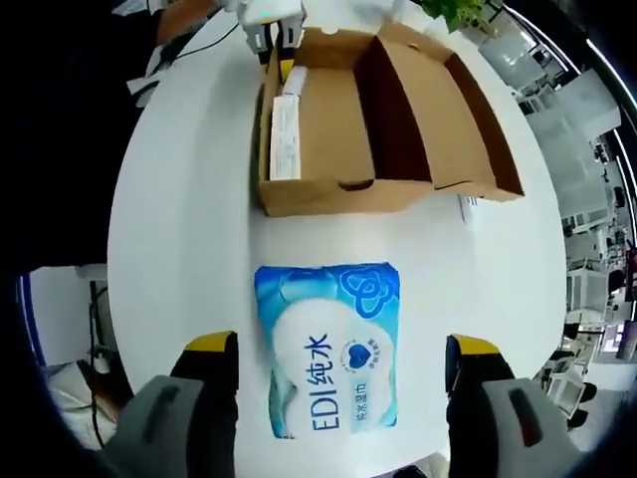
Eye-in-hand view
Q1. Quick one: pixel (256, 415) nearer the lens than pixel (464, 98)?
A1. Yes.

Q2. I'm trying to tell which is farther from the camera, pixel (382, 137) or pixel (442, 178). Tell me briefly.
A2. Probably pixel (382, 137).

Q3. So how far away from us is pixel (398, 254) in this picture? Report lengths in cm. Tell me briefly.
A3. About 26.2cm from the camera.

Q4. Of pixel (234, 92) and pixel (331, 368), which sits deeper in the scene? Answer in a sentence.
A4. That's pixel (234, 92).

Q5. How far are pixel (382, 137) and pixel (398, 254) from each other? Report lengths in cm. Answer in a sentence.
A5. That's roughly 16.0cm.

